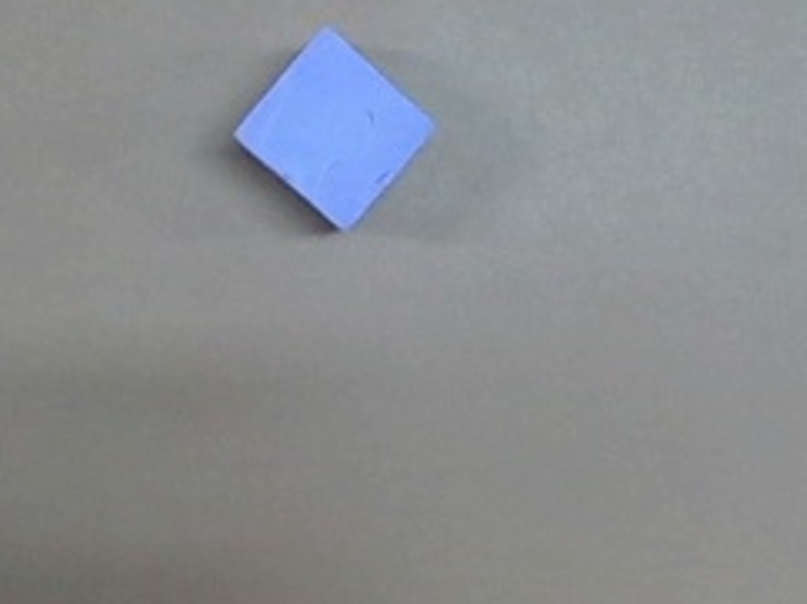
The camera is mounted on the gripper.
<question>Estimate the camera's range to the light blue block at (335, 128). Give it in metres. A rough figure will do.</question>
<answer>0.53</answer>
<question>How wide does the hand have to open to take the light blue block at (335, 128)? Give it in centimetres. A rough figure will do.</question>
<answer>6</answer>
